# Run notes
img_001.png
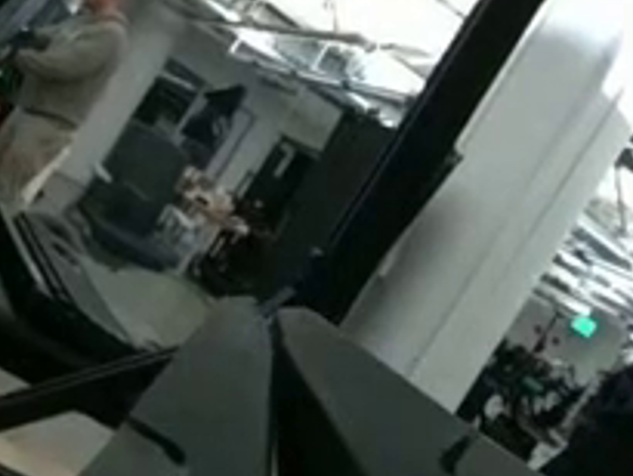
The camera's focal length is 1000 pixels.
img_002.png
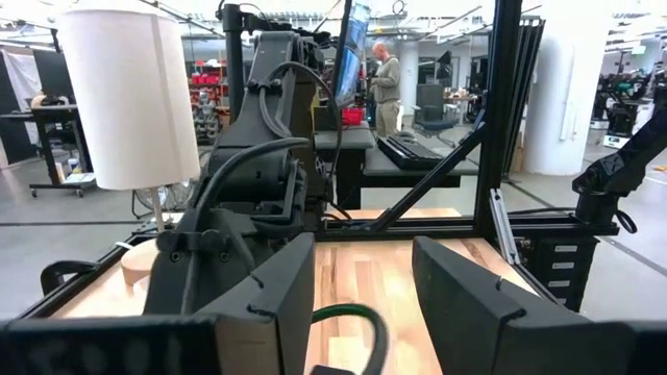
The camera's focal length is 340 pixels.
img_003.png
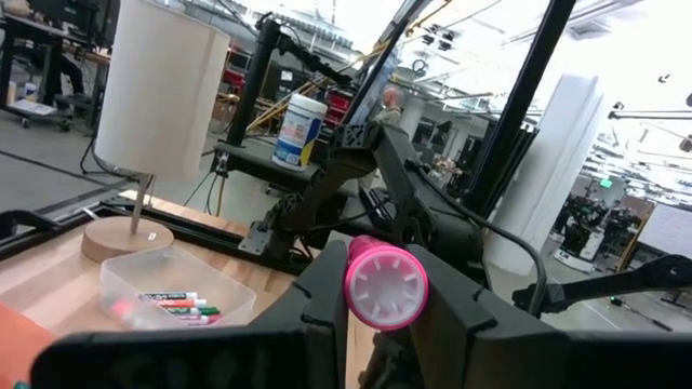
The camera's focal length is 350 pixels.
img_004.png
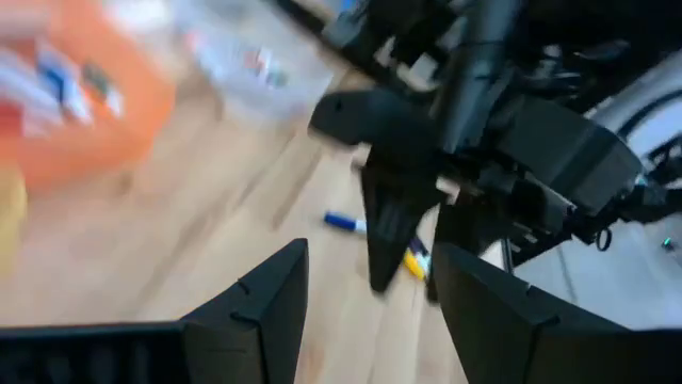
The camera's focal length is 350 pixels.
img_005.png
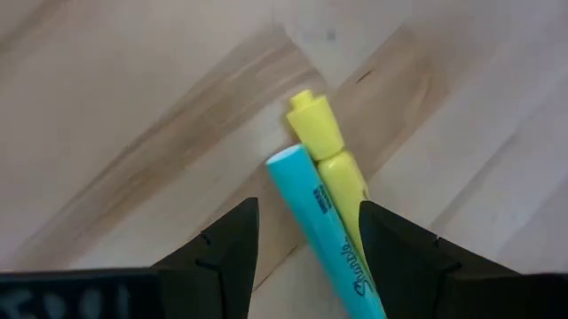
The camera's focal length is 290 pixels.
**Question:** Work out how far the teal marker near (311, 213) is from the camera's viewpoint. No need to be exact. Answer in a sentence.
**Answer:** In this image, the depth of the teal marker near (311, 213) is roughly 11 cm.

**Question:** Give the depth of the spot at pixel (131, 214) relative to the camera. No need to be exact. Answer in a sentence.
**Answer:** From where the picture was taken, the spot at pixel (131, 214) is about 11 cm away.

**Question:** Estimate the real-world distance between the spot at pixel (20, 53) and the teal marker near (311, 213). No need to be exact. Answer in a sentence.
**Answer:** From the spot at pixel (20, 53) to the teal marker near (311, 213) it is 12 cm.

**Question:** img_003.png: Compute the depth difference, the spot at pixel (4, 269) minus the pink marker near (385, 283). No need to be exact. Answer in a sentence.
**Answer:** The distance from the camera to the spot at pixel (4, 269) exceeds that to the pink marker near (385, 283) by 39 cm.

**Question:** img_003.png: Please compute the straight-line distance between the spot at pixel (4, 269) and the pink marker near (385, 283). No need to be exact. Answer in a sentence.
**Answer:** A straight line from the spot at pixel (4, 269) to the pink marker near (385, 283) would be 63 cm long.

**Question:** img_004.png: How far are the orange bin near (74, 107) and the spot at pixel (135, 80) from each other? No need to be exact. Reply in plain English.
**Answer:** Straight-line distance, the orange bin near (74, 107) to the spot at pixel (135, 80): 6 cm.

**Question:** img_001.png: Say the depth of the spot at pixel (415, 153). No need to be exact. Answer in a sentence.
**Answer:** The photo places the spot at pixel (415, 153) at a depth of 74 cm.

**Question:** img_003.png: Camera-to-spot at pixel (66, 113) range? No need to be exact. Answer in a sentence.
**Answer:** The distance between the lens and the spot at pixel (66, 113) is 356 cm.

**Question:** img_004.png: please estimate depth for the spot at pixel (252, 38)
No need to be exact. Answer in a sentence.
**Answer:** The z-distance from the camera to the spot at pixel (252, 38) is 48 cm.

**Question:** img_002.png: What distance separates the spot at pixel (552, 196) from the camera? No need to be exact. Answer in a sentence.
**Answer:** The depth at the spot at pixel (552, 196) is 312 cm.

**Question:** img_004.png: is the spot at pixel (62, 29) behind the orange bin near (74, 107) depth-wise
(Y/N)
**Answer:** Y.

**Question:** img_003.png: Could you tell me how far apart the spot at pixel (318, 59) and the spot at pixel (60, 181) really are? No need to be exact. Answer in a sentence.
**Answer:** The distance separating the spot at pixel (318, 59) and the spot at pixel (60, 181) is roughly 243 cm.

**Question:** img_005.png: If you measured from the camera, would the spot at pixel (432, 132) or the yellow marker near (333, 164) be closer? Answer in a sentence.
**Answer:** Of the spot at pixel (432, 132) and the yellow marker near (333, 164), the one in front from the camera's view is the yellow marker near (333, 164).

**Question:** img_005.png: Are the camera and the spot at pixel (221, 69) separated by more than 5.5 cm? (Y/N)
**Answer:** Y.

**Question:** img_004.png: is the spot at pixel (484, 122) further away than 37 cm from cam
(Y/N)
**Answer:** N.

